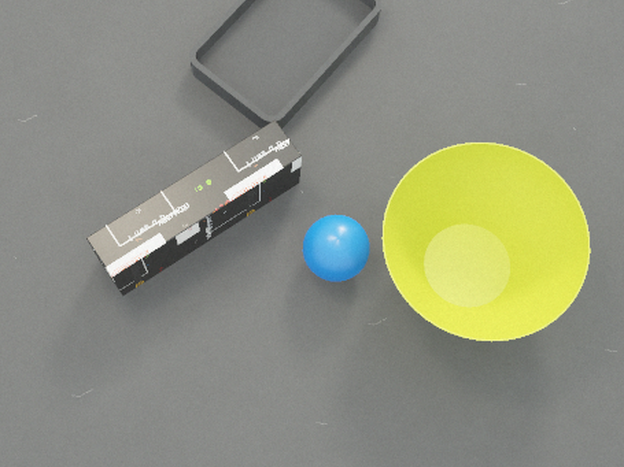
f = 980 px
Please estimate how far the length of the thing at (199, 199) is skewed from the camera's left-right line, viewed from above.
around 35 degrees
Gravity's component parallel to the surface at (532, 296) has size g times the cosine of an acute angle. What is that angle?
around 34 degrees
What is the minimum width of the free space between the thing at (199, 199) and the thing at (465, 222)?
around 84 mm
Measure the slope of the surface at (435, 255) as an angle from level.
around 0 degrees
